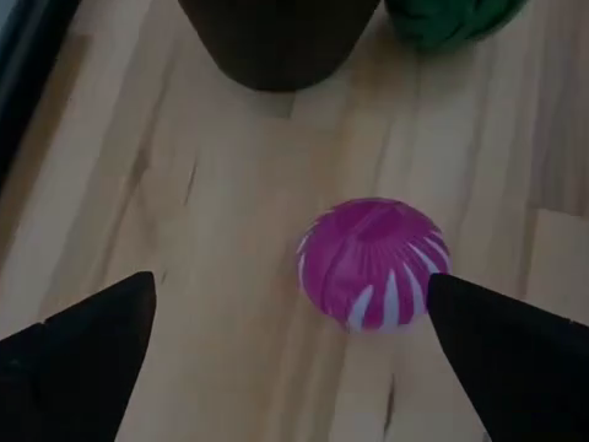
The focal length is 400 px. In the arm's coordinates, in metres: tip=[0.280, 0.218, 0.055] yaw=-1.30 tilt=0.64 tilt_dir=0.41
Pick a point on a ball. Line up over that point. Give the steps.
Ball: at (373, 263)
Spot straight below the gripper: (299, 312)
Offset right in the image ≈ 0.025 m
Offset up in the image ≈ 0.013 m
Image right, in the arm's axes = (cos(yaw), sin(yaw)) = (cos(-1.30), sin(-1.30)) = (0.267, -0.964)
Image up, in the arm's axes = (-sin(yaw), cos(yaw)) = (0.964, 0.267)
Move = offset right · image right + offset up · image up = 0.025 · (0.267, -0.964) + 0.013 · (0.964, 0.267) = (0.019, -0.021) m
Goal = tip + move = (0.280, 0.218) + (0.019, -0.021) = (0.299, 0.197) m
Length of the move = √(0.019² + (-0.021)²) = 0.028 m
Lined up to begin with (within 0.02 m)? 0.028 ≥ 0.02, so no
